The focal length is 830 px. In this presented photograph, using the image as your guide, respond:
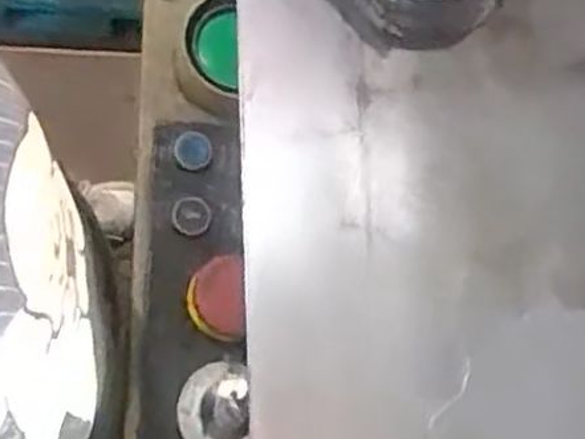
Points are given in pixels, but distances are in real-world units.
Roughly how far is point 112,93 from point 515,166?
3.027 feet

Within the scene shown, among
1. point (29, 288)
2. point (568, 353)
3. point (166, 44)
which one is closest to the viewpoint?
point (29, 288)

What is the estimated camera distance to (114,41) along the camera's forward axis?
146.7 cm

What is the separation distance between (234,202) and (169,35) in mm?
149

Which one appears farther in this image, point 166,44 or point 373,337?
point 166,44

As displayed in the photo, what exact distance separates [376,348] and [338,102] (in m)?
0.166

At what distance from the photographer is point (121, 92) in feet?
4.550

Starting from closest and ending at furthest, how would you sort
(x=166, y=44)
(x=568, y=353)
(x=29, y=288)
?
(x=29, y=288)
(x=568, y=353)
(x=166, y=44)

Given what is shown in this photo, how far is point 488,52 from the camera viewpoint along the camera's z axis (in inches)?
23.90

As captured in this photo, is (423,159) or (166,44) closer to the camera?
(423,159)

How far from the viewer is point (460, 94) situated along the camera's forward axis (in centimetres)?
60.2

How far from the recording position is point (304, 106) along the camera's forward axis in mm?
570

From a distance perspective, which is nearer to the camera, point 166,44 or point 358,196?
point 358,196

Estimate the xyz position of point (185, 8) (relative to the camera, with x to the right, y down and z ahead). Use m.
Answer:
(-0.087, -0.171, 0.655)

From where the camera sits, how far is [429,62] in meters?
0.595

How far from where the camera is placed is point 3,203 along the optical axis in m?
0.288

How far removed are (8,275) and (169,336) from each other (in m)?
0.328

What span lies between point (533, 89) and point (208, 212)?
0.248m

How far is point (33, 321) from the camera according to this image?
1.005ft

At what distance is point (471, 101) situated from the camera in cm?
60.4

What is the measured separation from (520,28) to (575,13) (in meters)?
0.042

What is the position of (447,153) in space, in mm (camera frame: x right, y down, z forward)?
(105, -47, 596)

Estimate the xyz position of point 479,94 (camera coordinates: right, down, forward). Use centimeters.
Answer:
(13.0, -8.9, 60.7)
